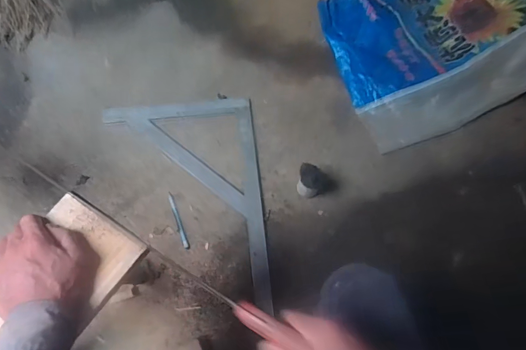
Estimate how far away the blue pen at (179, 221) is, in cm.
96.6
